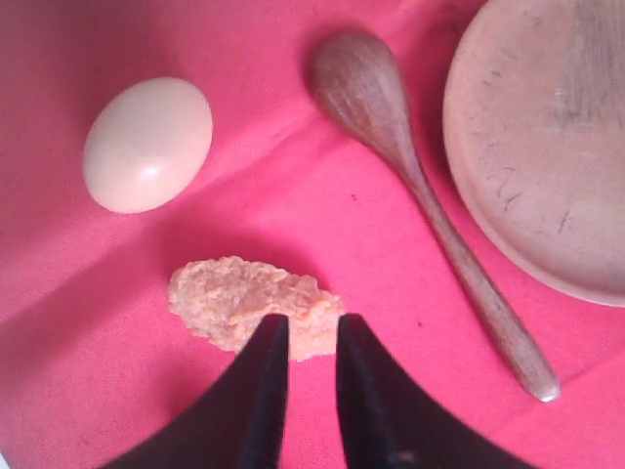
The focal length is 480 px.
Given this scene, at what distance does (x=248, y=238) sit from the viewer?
0.209m

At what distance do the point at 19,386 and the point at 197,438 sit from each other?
0.583ft

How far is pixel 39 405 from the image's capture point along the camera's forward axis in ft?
0.661

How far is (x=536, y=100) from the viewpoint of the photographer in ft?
0.683

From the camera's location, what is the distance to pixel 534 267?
7.55 inches

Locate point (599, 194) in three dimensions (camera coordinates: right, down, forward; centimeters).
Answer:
(12.2, -0.9, 20.5)

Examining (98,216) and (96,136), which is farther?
(98,216)

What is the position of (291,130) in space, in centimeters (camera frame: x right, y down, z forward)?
(-0.8, -3.8, 21.3)

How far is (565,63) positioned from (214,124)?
0.155 meters

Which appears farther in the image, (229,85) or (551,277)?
(229,85)

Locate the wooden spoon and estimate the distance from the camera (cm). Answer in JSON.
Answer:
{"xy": [420, 187], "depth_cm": 20.6}

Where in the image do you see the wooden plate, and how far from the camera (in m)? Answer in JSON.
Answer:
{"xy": [547, 147], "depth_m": 0.207}

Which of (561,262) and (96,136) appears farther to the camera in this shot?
(561,262)

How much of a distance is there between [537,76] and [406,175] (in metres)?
0.071

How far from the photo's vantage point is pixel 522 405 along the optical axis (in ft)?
0.256

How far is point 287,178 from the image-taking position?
21.1 cm

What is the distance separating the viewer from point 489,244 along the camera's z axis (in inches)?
8.23

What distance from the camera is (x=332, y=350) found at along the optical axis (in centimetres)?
19.6

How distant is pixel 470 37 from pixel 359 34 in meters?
0.046
